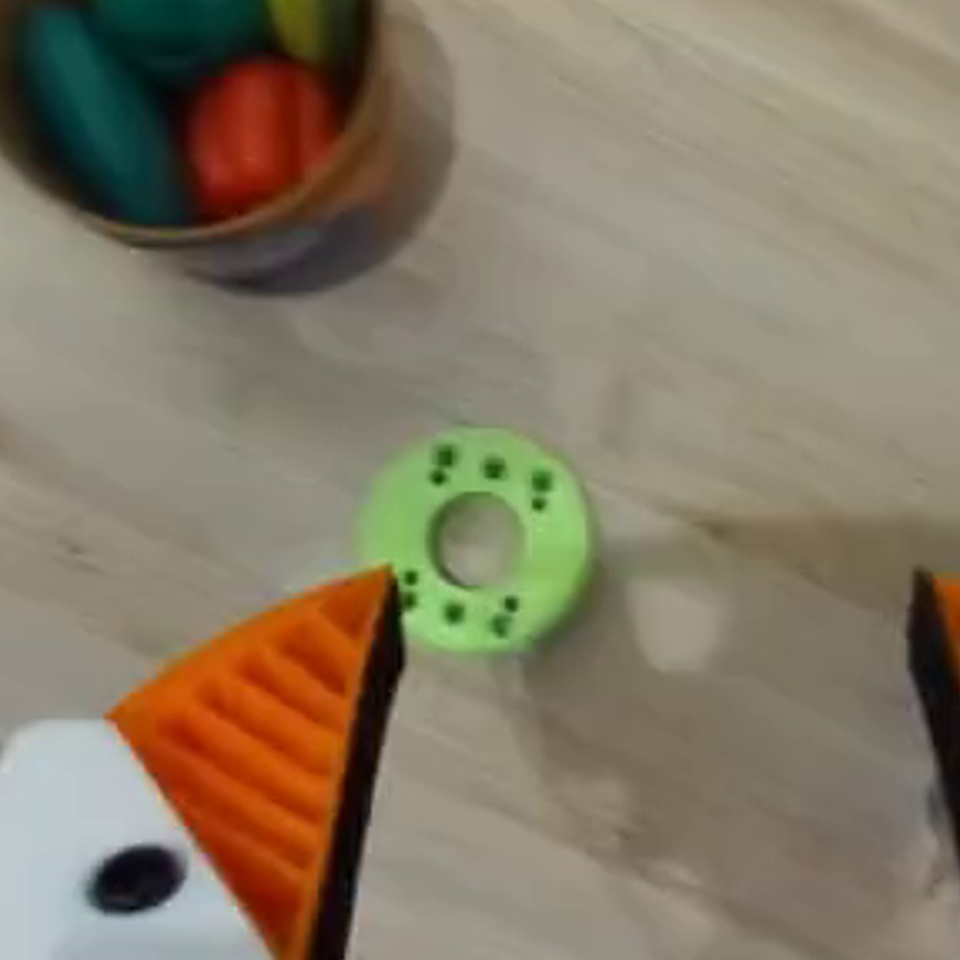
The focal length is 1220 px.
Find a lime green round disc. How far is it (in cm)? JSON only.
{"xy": [486, 620], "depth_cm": 47.1}
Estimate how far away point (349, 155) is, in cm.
40.0
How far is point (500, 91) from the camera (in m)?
0.501
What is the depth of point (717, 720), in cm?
49.6
